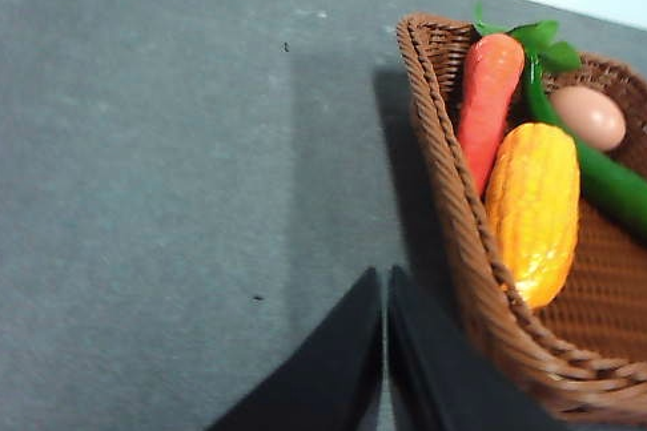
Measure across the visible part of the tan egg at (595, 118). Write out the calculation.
Physical size ≈ 5.6 cm
Edge pixels: (559, 89), (622, 140)
Size in pixels = √((622 - 559)² + (140 - 89)²) = 81 px
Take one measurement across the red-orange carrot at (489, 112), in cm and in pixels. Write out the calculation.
Physical size ≈ 2.9 cm
Edge pixels: (461, 104), (506, 118)
Size in pixels = √((506 - 461)² + (118 - 104)²) = 47 px
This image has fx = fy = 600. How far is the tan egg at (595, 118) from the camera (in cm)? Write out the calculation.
Distance = focal length × physical size / size in pixels = 600 × 5.6 / 81 = 41.5 cm
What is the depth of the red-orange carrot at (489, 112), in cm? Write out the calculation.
Distance = focal length × physical size / size in pixels = 600 × 2.9 / 47 = 37.0 cm
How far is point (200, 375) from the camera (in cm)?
22.7
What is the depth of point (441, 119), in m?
0.312
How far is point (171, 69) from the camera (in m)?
0.392
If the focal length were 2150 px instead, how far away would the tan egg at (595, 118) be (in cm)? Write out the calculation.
Distance = focal length × physical size / size in pixels = 2150 × 5.6 / 81 = 148.6 cm
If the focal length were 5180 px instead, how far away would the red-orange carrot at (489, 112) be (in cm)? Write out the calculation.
Distance = focal length × physical size / size in pixels = 5180 × 2.9 / 47 = 319.6 cm
